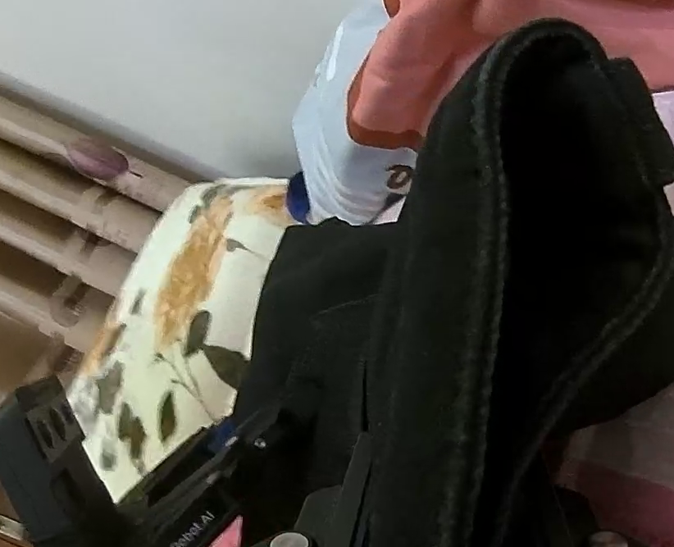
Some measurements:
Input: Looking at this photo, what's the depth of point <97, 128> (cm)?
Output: The depth is 94.9 cm.
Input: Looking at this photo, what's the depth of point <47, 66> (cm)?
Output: The depth is 73.7 cm.
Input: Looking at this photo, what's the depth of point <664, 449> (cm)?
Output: The depth is 10.1 cm.
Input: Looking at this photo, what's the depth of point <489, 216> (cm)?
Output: The depth is 6.3 cm.
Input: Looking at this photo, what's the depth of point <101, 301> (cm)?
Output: The depth is 87.9 cm.
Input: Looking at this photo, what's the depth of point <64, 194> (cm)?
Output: The depth is 84.5 cm.
